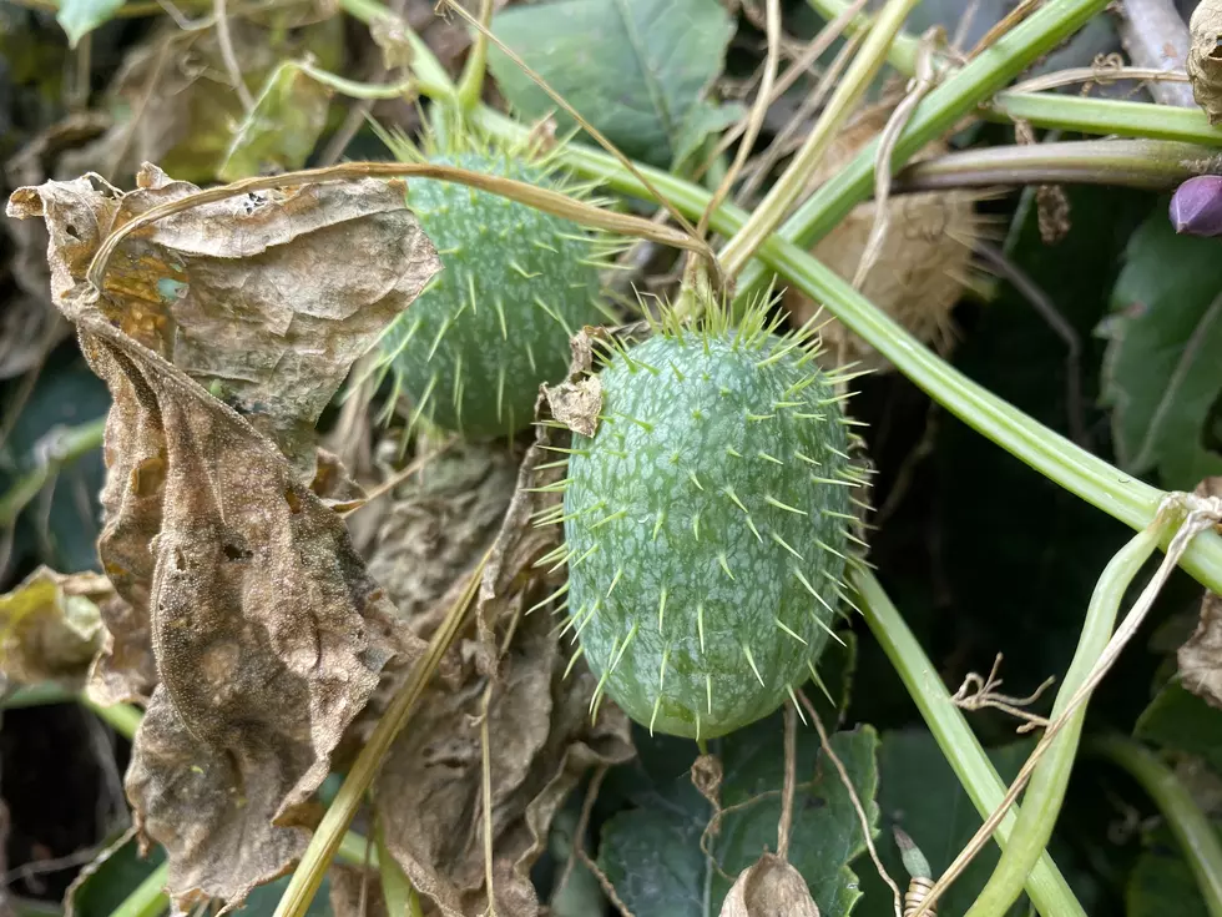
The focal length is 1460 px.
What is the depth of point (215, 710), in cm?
16.5
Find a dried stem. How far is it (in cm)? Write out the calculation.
Position in the image: (395, 172)
Opposite edges: (106, 237), (695, 237)
Size in pixels = 695 - 106 = 589 px
Actual size ~ 6.4 cm
Distance = focal length * actual size / size in pixels = 1460 * 6.4 / 589 = 15.9 cm
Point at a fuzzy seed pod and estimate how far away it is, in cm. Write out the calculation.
Position in the image: (710, 527)
Opposite edges: (687, 736), (732, 328)
Size in pixels = sqrt((732 - 687)**2 + (736 - 328)**2) = 410 px
Actual size ~ 4.3 cm
Distance = focal length * actual size / size in pixels = 1460 * 4.3 / 410 = 15.3 cm
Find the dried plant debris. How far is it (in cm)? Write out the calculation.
Position in the image: (245, 282)
Opposite edges: (9, 211), (398, 312)
Size in pixels = sqrt((398 - 9)**2 + (312 - 211)**2) = 402 px
Actual size ~ 4.5 cm
Distance = focal length * actual size / size in pixels = 1460 * 4.5 / 402 = 16.3 cm
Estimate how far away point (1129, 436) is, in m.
0.19
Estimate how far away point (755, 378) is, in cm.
15.4
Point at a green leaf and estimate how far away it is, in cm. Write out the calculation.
Position in the image: (278, 125)
Opposite edges: (228, 181), (314, 80)
Size in pixels = sqrt((314 - 228)**2 + (181 - 80)**2) = 133 px
Actual size ~ 1.9 cm
Distance = focal length * actual size / size in pixels = 1460 * 1.9 / 133 = 20.9 cm
